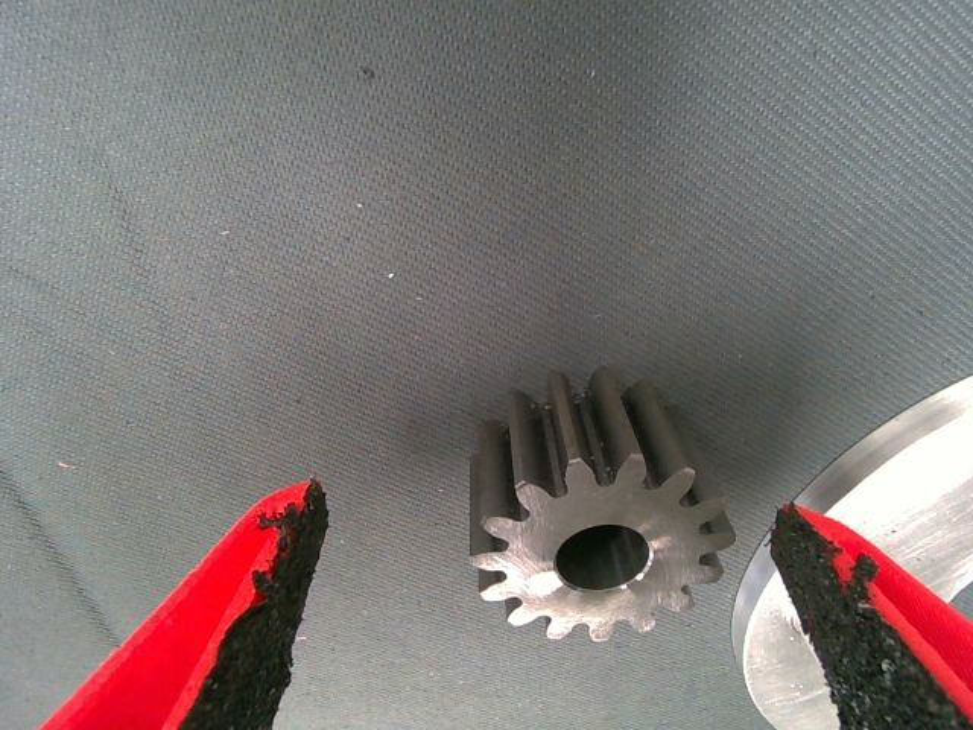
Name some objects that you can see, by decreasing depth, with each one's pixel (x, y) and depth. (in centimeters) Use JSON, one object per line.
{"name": "silver metal disc", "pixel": [906, 487], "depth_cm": 11.0}
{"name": "metal gear", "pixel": [590, 508], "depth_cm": 8.7}

